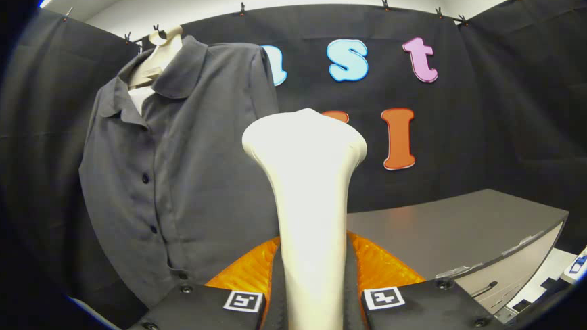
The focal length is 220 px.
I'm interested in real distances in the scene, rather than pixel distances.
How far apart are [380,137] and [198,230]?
3.026 ft

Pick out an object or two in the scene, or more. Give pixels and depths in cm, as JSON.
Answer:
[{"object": "dark grey button-up shirt", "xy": [174, 163], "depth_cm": 30.7}, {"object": "pale mannequin bust", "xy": [159, 55], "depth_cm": 34.0}, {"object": "cream-white garment steamer", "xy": [310, 211], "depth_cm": 11.9}, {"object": "grey table", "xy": [458, 231], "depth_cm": 33.2}]

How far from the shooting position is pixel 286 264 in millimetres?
108

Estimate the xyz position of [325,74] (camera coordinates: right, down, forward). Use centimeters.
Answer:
(14.8, -50.0, 97.3)

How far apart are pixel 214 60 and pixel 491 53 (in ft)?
4.603

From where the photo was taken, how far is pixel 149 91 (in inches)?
12.62

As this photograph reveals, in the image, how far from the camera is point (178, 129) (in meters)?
0.306

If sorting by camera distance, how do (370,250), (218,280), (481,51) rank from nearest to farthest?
(218,280) → (370,250) → (481,51)

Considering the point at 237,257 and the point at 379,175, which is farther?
the point at 379,175

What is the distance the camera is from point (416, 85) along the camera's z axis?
37.22 inches

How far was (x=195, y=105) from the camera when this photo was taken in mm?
307

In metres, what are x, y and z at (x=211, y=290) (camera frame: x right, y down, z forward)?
(-0.034, 0.059, 0.072)

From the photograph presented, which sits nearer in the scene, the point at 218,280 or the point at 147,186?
the point at 218,280

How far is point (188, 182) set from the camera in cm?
30.5

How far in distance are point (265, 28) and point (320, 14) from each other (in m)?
0.326

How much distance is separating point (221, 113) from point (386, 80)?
94.5 centimetres

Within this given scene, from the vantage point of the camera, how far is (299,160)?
0.419ft

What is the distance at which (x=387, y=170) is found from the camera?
1007 millimetres
